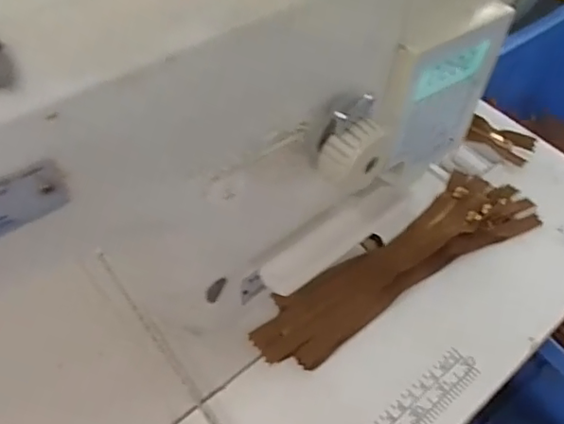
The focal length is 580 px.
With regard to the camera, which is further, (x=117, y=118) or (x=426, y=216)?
(x=426, y=216)

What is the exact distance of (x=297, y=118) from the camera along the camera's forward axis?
0.919ft

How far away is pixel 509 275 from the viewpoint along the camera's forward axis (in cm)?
41.2

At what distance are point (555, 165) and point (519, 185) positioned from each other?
46mm

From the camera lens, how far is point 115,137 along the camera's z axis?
22.6cm

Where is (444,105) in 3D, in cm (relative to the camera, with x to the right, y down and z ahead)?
(10.0, -6.5, 35.7)

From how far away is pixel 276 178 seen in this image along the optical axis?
0.300 meters

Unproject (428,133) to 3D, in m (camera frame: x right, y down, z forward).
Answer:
(0.093, -0.049, 0.367)

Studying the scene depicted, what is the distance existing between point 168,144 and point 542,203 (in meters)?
0.327

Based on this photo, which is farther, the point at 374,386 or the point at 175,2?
the point at 374,386

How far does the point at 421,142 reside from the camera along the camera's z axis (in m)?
0.368

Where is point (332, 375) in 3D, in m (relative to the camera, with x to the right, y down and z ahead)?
(0.032, 0.103, 0.364)

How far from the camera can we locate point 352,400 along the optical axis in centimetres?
35.5

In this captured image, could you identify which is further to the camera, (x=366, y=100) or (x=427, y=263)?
(x=427, y=263)

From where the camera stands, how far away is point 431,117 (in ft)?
1.168

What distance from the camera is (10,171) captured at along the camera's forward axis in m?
0.197

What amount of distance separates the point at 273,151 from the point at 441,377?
18.9 cm

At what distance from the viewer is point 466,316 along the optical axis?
0.392 metres

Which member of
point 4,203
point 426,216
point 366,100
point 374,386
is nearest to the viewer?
point 4,203

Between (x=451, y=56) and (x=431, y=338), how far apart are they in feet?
0.589

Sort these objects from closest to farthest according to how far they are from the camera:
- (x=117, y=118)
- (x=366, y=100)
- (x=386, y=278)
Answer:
(x=117, y=118)
(x=366, y=100)
(x=386, y=278)

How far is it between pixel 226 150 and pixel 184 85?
0.042 metres

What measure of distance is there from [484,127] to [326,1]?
0.292 meters
